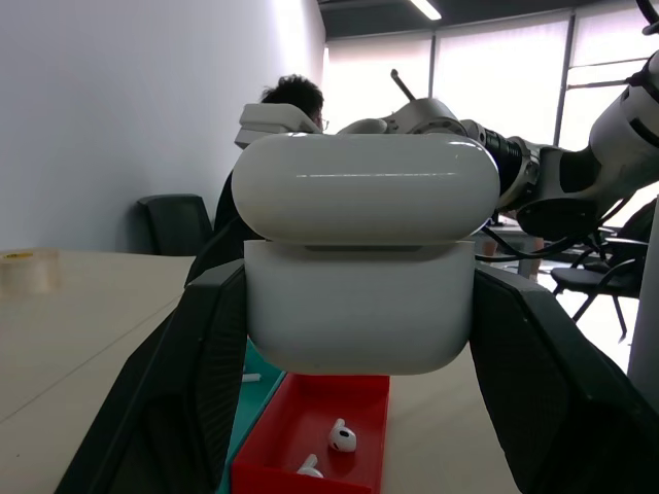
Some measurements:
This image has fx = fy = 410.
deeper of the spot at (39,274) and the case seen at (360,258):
The spot at (39,274).
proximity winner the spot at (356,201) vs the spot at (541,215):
The spot at (356,201).
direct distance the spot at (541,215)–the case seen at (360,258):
33.6 cm.
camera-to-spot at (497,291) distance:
8.1 cm.
